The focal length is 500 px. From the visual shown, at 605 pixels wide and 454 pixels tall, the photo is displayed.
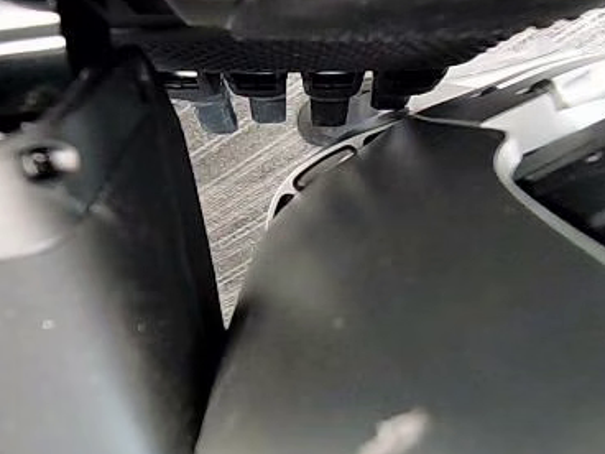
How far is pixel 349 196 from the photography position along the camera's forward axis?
4.31 inches

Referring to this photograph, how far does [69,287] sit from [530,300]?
4.8cm

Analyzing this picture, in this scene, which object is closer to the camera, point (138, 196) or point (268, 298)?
point (138, 196)

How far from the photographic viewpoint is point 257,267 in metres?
0.103

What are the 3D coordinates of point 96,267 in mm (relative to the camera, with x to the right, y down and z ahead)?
(-21, 4, 50)

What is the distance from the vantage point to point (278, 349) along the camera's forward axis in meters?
0.069

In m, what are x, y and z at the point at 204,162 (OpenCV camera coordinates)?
(-0.133, -0.090, 0.682)

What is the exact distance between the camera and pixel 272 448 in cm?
5.6

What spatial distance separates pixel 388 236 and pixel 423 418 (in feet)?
0.143

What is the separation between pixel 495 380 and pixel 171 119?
0.166 ft

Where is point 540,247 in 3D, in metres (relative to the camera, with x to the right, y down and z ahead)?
(0.028, 0.002, 0.059)

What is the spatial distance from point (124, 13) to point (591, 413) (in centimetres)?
6.5

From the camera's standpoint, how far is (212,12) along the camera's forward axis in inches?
2.27

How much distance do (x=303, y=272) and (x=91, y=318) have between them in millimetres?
47

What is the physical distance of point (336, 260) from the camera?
91mm

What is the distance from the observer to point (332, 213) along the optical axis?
0.107m

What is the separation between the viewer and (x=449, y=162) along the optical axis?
0.318 ft

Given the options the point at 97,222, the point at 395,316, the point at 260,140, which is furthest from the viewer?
the point at 260,140

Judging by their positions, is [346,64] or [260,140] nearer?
[346,64]

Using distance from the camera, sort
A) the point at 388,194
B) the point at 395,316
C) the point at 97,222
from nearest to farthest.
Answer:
1. the point at 97,222
2. the point at 395,316
3. the point at 388,194

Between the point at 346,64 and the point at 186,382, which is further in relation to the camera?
the point at 346,64

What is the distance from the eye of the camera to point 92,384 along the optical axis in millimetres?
52
